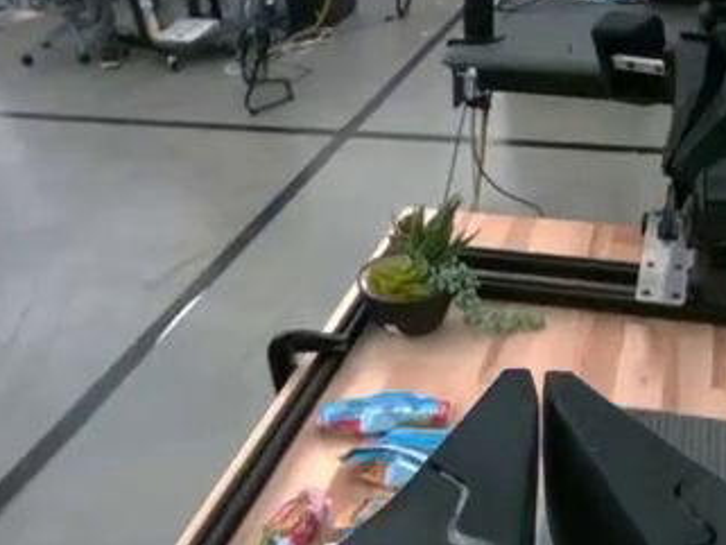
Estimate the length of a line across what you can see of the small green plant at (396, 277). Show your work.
Physical span: about 6.2 cm
Endpoints: (367, 277), (428, 277)
Span in pixels = 428 - 367 = 61 px
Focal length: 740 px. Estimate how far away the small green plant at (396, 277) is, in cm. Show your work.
Distance from the camera = focal length * physical span / span in pixels = 740 * 6.2 / 61 = 75.2 cm
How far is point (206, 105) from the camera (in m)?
3.655
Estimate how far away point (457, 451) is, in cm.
7.7
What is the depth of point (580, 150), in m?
3.008
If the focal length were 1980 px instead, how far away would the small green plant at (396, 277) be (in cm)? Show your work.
Distance from the camera = focal length * physical span / span in pixels = 1980 * 6.2 / 61 = 201.2 cm
